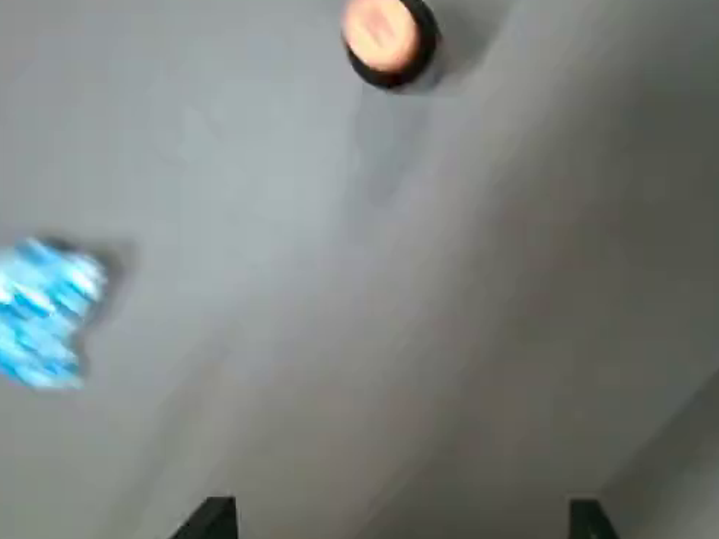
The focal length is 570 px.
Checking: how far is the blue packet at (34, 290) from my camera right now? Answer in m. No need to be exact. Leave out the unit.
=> 0.38
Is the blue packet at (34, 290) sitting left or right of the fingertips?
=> left
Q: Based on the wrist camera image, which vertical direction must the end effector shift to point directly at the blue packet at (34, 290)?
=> up
